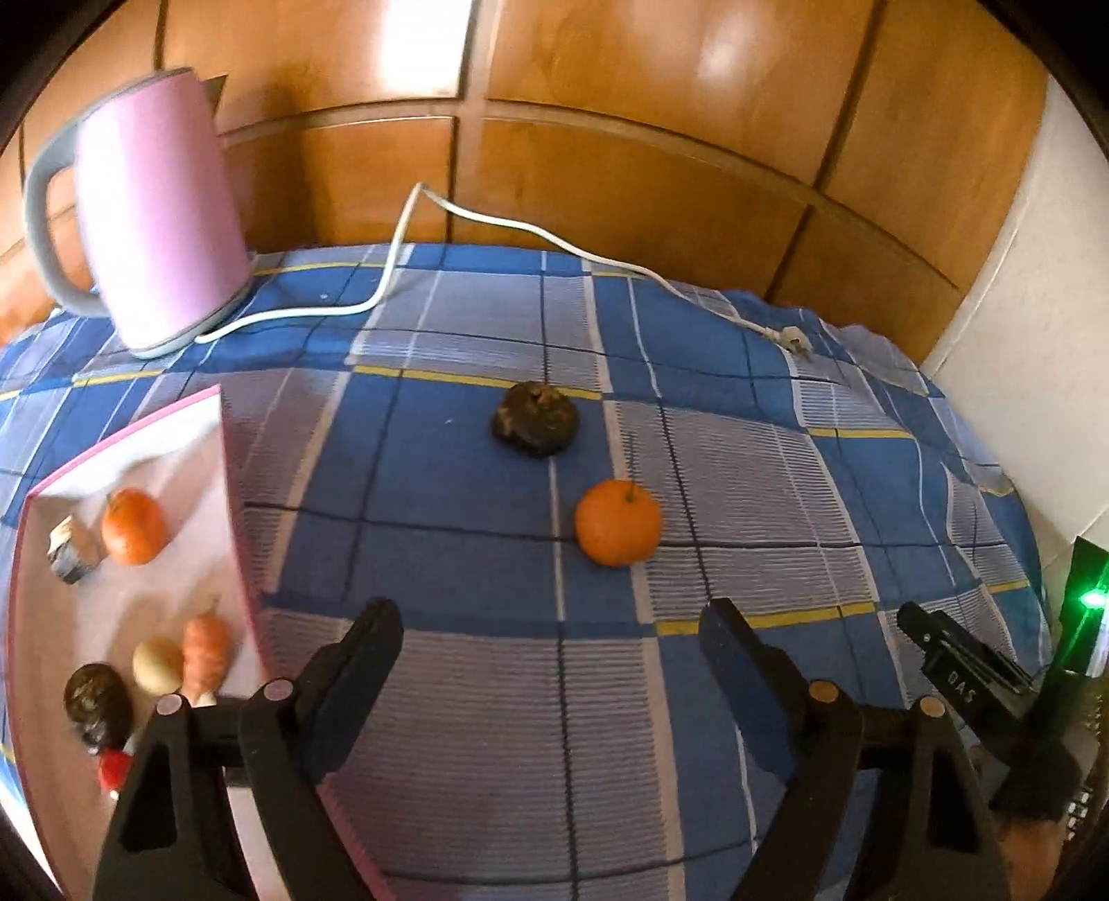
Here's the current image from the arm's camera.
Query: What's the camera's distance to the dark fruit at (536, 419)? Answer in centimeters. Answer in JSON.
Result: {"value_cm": 22.4}
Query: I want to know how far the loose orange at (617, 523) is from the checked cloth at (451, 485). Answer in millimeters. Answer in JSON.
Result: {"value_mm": 87}
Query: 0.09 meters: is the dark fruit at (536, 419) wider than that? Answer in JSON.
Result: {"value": false}
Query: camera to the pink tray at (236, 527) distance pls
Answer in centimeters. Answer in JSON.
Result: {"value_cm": 14.9}
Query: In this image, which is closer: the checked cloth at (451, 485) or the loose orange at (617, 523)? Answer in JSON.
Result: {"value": "loose orange"}
